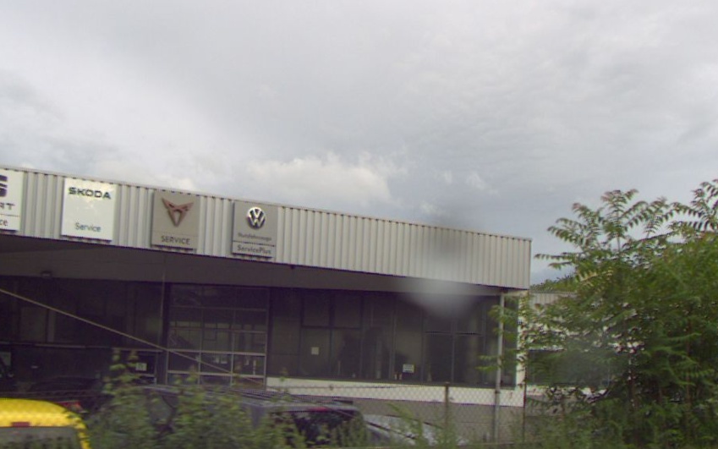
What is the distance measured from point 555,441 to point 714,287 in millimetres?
3429

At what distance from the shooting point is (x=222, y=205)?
1965 centimetres

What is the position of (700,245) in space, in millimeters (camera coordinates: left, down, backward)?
(-3911, 265, -10192)

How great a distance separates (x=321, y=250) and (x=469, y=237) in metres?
4.61

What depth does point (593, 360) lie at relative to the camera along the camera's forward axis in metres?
10.2

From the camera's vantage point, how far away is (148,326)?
2387 centimetres

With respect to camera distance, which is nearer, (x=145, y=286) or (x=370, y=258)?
(x=370, y=258)

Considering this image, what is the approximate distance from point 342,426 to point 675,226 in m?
5.15

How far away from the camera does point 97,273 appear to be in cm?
2400

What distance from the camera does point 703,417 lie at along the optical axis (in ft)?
33.3

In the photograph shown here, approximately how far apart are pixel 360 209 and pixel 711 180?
11143mm

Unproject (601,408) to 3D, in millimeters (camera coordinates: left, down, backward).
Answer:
(-2564, 1900, -9085)

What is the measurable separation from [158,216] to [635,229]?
11.6 metres

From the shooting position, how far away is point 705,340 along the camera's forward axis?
10845mm

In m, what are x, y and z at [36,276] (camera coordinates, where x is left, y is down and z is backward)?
(9.68, 1.44, -24.08)

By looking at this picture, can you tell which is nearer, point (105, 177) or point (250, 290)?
point (105, 177)

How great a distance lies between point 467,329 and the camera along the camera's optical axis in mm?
24178

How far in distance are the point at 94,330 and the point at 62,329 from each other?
104 centimetres

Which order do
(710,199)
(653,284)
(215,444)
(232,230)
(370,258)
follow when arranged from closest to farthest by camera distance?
1. (215,444)
2. (653,284)
3. (710,199)
4. (232,230)
5. (370,258)

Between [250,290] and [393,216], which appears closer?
[393,216]

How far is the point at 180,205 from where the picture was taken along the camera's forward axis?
1894cm

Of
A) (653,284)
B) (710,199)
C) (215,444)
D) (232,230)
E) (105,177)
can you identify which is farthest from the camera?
(232,230)

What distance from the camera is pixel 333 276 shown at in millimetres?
24182
